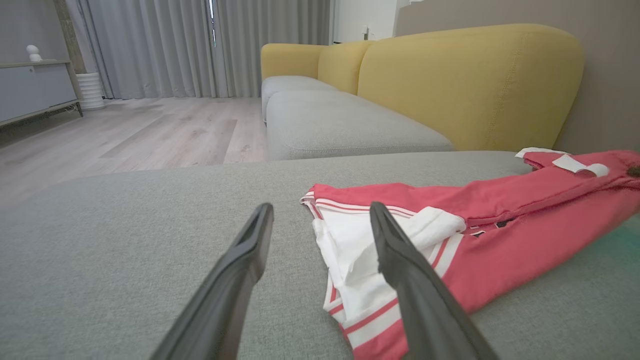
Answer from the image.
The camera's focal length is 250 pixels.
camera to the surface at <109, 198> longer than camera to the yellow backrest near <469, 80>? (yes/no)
No
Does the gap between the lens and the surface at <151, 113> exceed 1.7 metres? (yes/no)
Yes
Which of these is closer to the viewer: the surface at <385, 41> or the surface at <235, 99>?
The surface at <385, 41>
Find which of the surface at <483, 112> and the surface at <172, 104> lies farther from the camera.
The surface at <172, 104>
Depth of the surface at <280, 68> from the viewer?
2.59 metres
